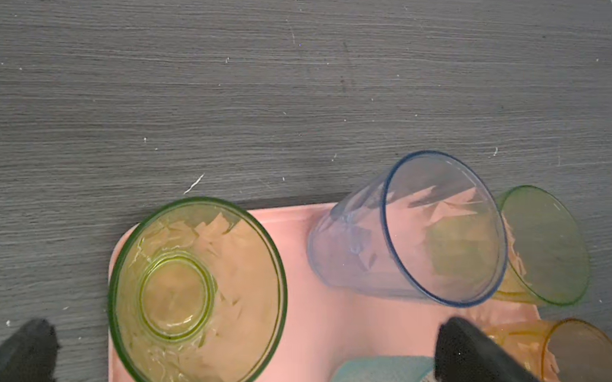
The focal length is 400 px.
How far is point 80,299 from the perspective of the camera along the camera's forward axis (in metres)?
0.289

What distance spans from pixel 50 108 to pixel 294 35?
25.3 cm

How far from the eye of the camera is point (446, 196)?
0.291 meters

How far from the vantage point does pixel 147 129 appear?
0.333 m

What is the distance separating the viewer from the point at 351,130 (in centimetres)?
41.8

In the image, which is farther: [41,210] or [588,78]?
[588,78]

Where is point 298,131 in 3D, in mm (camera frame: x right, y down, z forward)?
(-9, -56, 393)

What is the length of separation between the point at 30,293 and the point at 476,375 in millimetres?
297

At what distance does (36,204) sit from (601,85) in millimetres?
697

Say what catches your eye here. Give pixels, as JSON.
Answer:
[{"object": "green glass", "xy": [197, 299]}]

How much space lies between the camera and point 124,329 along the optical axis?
0.189 m

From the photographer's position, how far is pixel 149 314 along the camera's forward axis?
0.301 meters

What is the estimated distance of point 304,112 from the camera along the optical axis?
1.317ft

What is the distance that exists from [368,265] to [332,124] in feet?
0.586

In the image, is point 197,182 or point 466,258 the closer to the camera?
point 466,258

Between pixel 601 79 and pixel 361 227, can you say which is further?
pixel 601 79

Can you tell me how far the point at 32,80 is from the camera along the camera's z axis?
0.300 m

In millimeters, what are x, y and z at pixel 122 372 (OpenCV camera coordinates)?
(-131, 119, 290)
